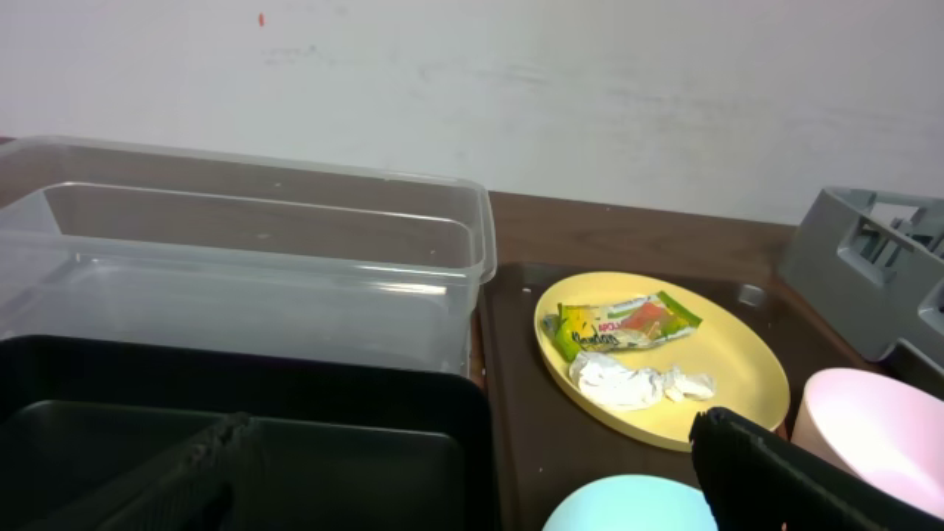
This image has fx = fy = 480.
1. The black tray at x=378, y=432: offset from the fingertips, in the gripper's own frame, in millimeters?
Left by 57 millimeters / down by 139 millimeters / forward by 138 millimeters
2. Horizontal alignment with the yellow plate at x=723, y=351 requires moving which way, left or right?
Right
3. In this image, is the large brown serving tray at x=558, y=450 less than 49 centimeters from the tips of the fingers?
Yep
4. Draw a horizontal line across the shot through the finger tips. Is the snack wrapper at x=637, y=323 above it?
Yep
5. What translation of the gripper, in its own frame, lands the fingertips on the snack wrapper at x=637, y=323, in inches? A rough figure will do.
Right by 5 inches / down by 6 inches / forward by 10 inches
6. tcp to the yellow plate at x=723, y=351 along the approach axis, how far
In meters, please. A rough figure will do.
0.24 meters
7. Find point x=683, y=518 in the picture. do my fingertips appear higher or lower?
Higher
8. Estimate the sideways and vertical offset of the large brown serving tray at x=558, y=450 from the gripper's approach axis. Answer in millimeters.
Right by 50 millimeters / down by 153 millimeters
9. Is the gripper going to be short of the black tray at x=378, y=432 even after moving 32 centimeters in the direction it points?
Nope
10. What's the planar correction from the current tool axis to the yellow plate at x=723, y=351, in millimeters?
Right by 196 millimeters / down by 155 millimeters
